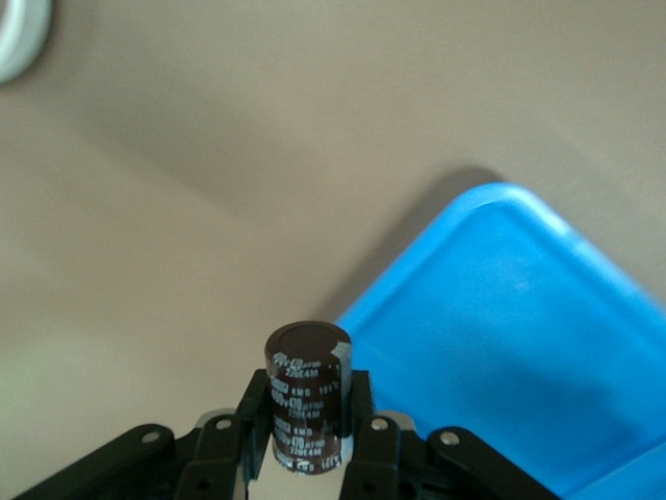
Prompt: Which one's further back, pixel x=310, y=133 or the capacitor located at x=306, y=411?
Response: pixel x=310, y=133

